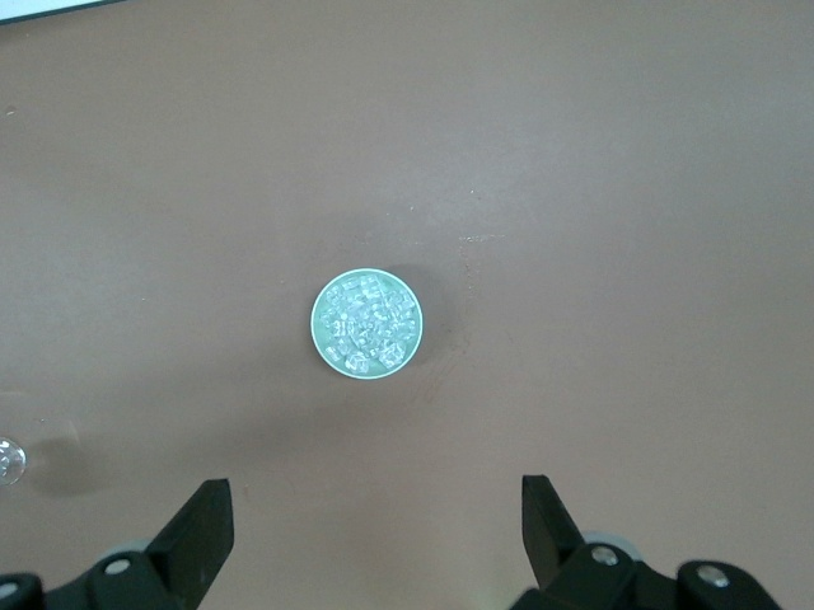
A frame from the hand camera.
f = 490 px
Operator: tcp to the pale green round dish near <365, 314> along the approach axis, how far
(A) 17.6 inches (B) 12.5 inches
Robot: A
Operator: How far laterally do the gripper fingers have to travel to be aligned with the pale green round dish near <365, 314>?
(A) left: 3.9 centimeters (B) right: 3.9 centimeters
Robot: A
